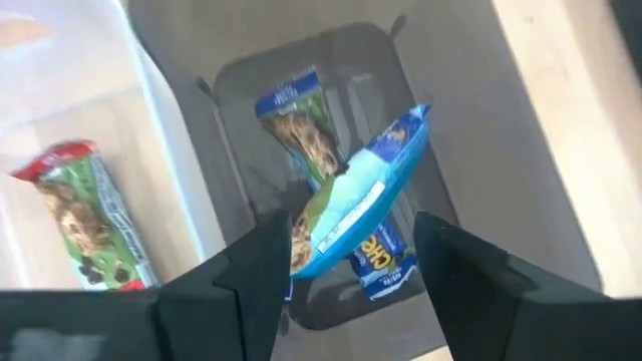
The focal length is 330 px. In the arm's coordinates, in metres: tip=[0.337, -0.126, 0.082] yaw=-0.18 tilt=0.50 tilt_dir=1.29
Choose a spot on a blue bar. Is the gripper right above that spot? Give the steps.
Blue bar: pixel (366, 201)
Going straight down, the gripper lands at: (335, 232)
Gap right in the picture ≈ 0.016 m
Gap up in the picture ≈ 0.015 m
Picture right, in the arm's axes = (cos(yaw), sin(yaw)) = (cos(-0.18), sin(-0.18)) = (0.984, -0.179)
Picture up, in the arm's axes = (-sin(yaw), cos(yaw)) = (0.179, 0.984)
Move = gap right * picture right + gap up * picture up = 0.016 * (0.984, -0.179) + 0.015 * (0.179, 0.984) = (0.018, 0.012) m
Target = tip + move = (0.337, -0.126) + (0.018, 0.012) = (0.355, -0.114) m
Length of the move = sqrt(0.018^2 + 0.012^2) = 0.022 m
Lined up (within 0.02 m)? 0.022 >= 0.02, so no
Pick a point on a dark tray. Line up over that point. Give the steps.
Dark tray: pixel (440, 130)
Going straight down, the gripper lands at: (335, 232)
Gap right in the picture ≈ 0.066 m
Gap up in the picture ≈ 0.060 m
Picture right, in the arm's axes = (cos(yaw), sin(yaw)) = (cos(-0.18), sin(-0.18)) = (0.984, -0.179)
Picture up, in the arm's axes = (-sin(yaw), cos(yaw)) = (0.179, 0.984)
Move = gap right * picture right + gap up * picture up = 0.066 * (0.984, -0.179) + 0.060 * (0.179, 0.984) = (0.076, 0.047) m
Target = tip + move = (0.337, -0.126) + (0.076, 0.047) = (0.413, -0.079) m
Length of the move = sqrt(0.076^2 + 0.047^2) = 0.089 m
Lined up before moving (within 0.02 m)? 0.089 >= 0.02, so no
